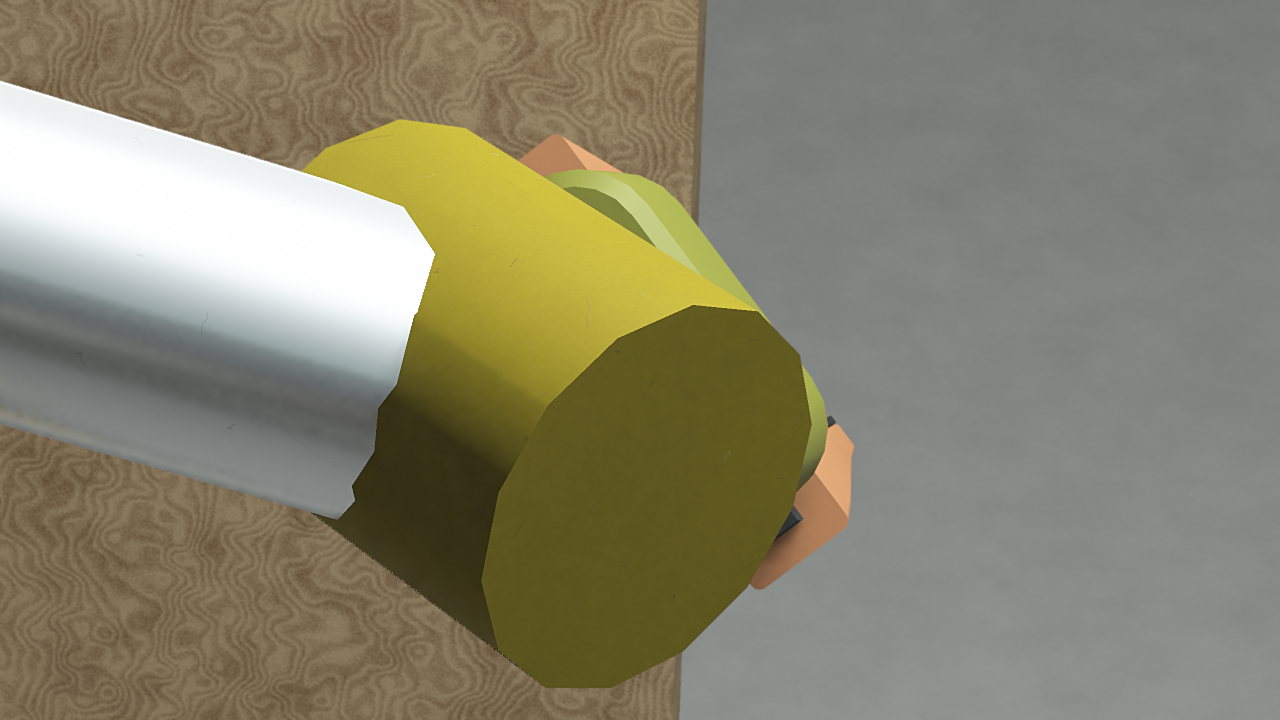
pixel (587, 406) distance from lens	0.661 meters
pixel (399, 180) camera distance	0.697 meters
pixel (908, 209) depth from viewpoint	3.116 meters
